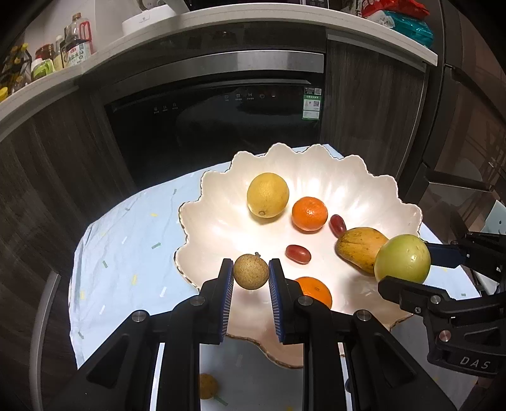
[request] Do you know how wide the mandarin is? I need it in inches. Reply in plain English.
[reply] Somewhere near 2 in.
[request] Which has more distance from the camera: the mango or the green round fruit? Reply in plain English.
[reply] The mango is deeper.
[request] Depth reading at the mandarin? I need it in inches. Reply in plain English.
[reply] The depth is 9 in.
